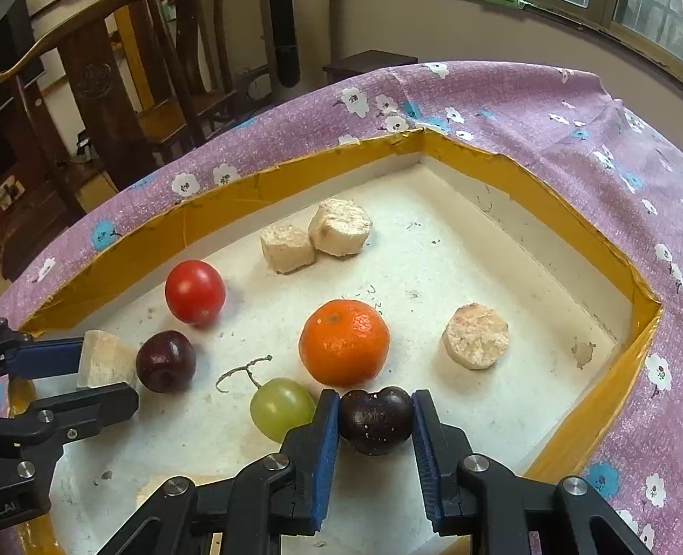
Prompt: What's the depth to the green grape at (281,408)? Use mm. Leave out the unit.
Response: 112

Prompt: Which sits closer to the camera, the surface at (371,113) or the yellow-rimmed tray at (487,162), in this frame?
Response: yellow-rimmed tray at (487,162)

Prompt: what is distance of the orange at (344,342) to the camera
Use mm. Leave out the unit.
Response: 118

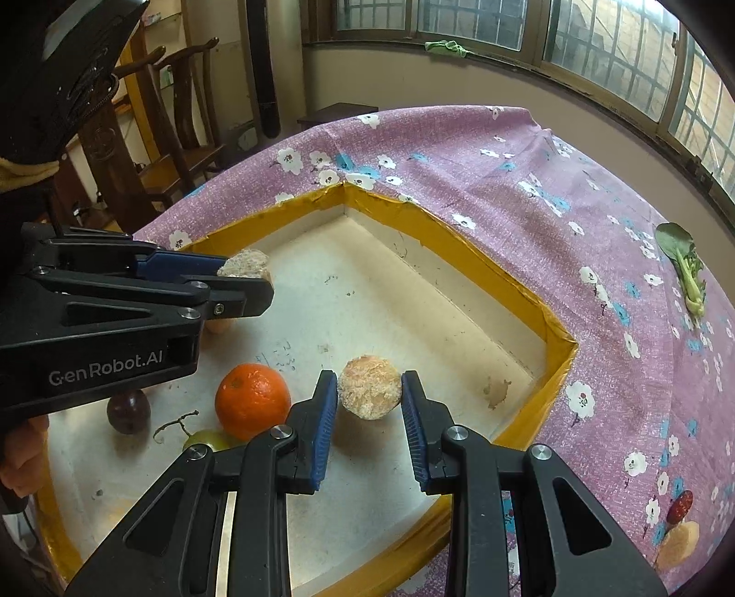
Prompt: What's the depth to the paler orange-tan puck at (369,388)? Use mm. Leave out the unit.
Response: 116

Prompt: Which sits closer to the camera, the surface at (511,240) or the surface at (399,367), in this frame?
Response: surface at (399,367)

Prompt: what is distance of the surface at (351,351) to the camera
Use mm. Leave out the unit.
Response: 149

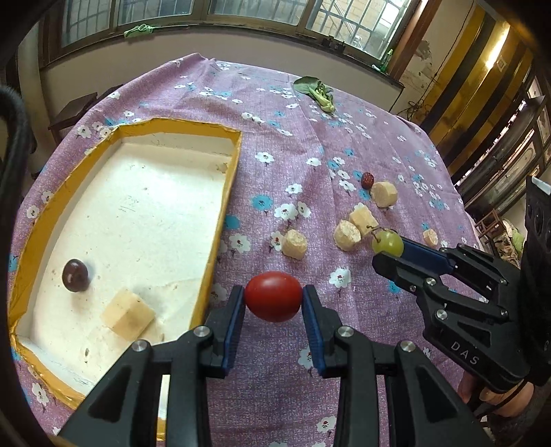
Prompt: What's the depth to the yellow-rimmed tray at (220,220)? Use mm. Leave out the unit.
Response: 150

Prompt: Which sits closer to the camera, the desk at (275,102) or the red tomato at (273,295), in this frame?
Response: red tomato

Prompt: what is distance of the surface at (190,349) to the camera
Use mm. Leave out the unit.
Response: 67

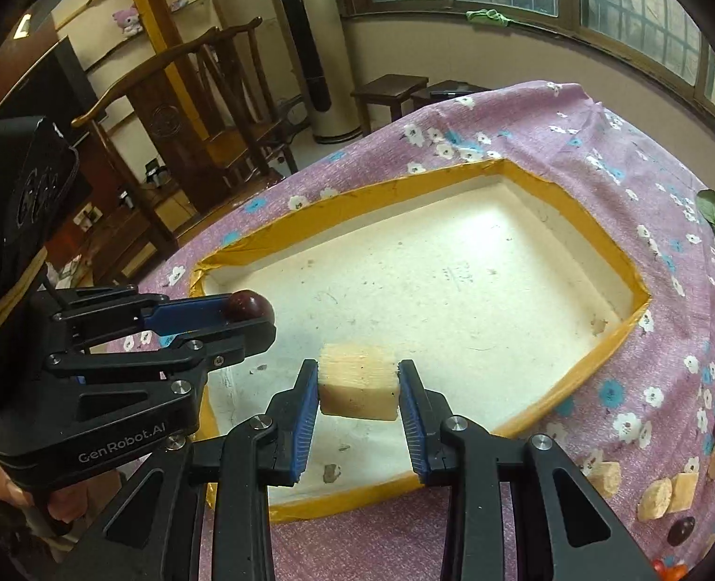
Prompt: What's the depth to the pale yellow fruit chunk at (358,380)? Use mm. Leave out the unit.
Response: 113

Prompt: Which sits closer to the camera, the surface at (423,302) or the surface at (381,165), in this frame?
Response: surface at (423,302)

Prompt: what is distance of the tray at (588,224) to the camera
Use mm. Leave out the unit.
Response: 161

